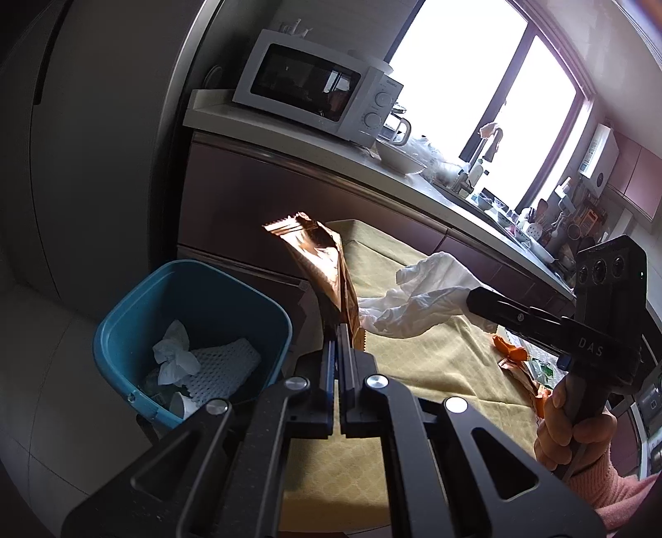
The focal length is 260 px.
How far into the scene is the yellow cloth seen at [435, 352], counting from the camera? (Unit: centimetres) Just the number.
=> 29.1
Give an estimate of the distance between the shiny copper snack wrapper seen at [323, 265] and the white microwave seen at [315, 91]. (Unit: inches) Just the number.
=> 26.7
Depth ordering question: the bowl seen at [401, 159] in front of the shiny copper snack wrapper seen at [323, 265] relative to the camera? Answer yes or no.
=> No.
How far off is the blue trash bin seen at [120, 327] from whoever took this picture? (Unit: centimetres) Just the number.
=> 20.4
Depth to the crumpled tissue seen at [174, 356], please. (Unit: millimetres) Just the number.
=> 283
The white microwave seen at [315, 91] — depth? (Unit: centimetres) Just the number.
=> 59.1
